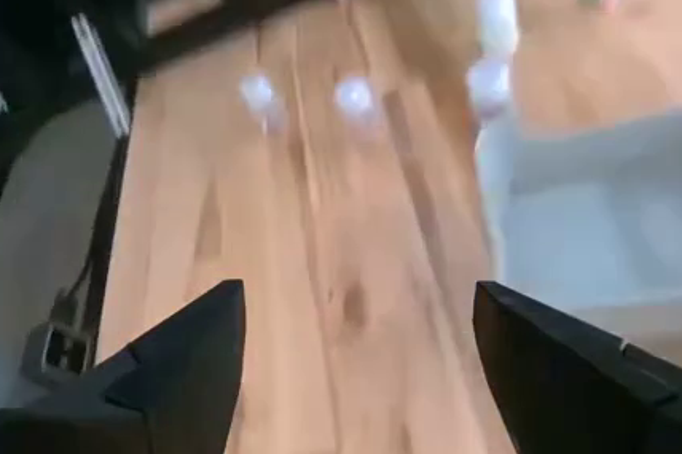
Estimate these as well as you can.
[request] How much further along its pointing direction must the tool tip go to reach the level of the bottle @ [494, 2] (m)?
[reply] Approximately 0.408 metres.
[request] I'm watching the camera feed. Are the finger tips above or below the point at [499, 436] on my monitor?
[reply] Above.
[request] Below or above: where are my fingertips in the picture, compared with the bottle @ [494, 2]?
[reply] Below.
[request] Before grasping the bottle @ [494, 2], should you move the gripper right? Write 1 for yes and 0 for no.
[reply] 1
